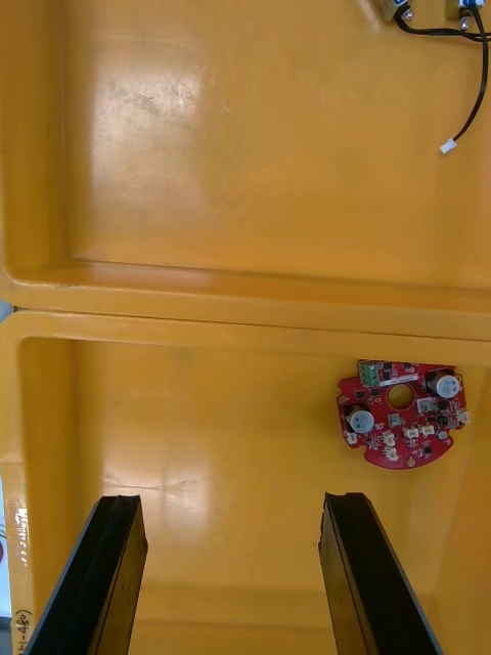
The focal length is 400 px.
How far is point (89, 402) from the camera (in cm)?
29.4
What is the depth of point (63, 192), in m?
0.261
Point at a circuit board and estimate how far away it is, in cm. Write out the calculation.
Pixel: (400, 411)
Endpoints: (339, 412), (467, 420)
Size in pixels = sqrt((467 - 339)^2 + (420 - 412)^2) = 128 px
Physical size: about 9.1 cm
Distance = focal length * physical size / size in pixels = 400 * 9.1 / 128 = 28.4 cm
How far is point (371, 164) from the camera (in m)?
0.257
